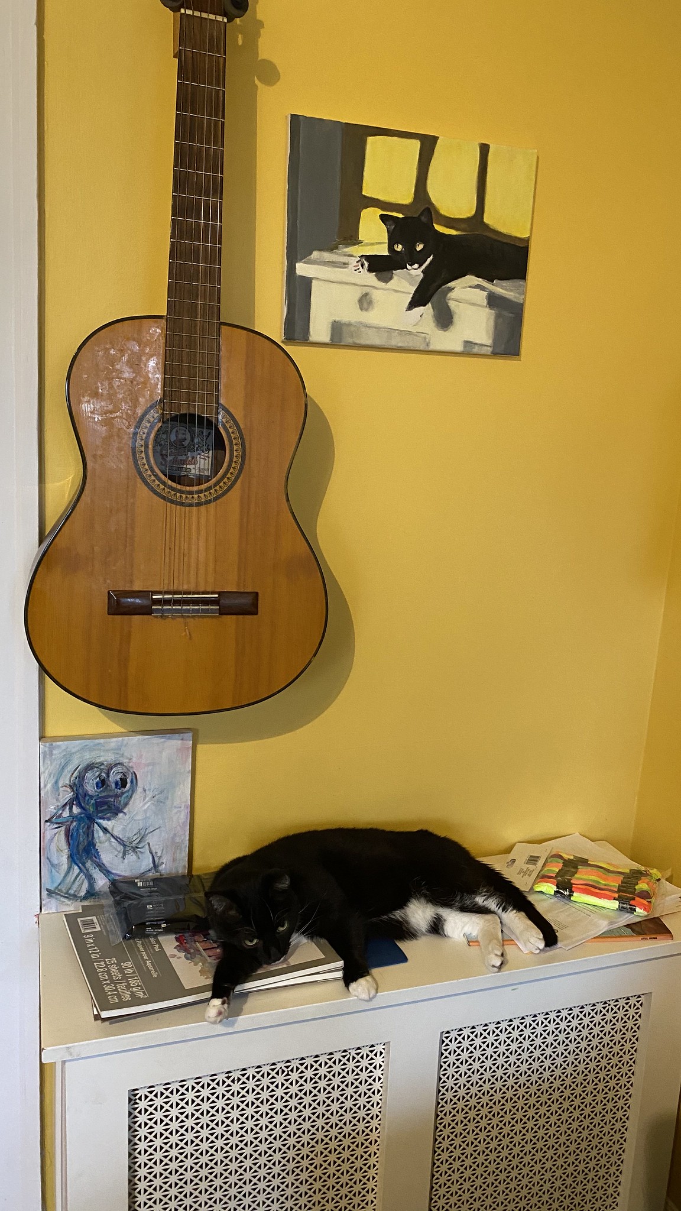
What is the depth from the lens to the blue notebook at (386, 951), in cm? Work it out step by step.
Opposite edges: (366, 957), (407, 957)
Actual size across the view ≈ 6.5 cm
Size in the image = 407 - 366 = 41 px
Focal length ≈ 900 px
Depth = focal length * actual size / size in the image = 900 * 6.5 / 41 = 142.7 cm
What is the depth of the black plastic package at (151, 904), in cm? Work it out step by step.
Opposite edges: (104, 912), (205, 899)
Actual size across the view ≈ 16.3 cm
Size in the image = sqrt((205 - 104)^2 + (912 - 899)^2) = 102 px
Depth = focal length * actual size / size in the image = 900 * 16.3 / 102 = 143.8 cm
